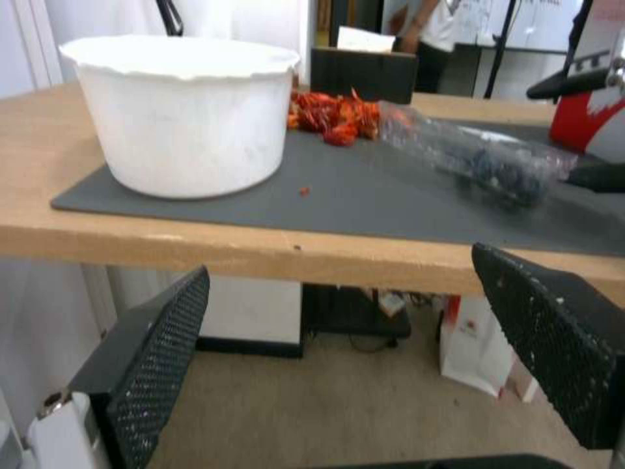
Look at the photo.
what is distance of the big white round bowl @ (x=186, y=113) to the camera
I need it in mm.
256 mm
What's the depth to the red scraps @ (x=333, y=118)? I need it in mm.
511 mm
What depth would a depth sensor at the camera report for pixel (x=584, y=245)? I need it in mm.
282 mm
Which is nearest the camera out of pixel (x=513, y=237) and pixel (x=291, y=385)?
pixel (x=513, y=237)
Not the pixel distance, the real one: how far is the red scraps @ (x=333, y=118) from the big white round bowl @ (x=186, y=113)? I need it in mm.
297 mm
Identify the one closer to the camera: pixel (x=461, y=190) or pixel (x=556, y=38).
pixel (x=461, y=190)
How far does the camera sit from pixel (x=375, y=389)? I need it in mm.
1116 mm
